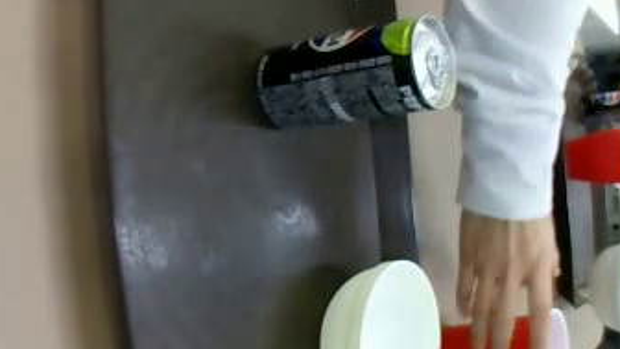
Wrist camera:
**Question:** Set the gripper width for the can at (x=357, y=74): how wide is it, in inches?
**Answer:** 2.1 inches

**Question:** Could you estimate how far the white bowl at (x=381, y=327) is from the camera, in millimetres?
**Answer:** 420 millimetres

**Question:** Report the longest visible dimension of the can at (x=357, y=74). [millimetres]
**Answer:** 118 millimetres

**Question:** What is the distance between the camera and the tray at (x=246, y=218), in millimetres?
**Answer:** 412 millimetres

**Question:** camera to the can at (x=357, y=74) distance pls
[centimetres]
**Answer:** 36.2 centimetres

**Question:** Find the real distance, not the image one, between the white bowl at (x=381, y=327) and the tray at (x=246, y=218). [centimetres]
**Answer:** 10.9 centimetres

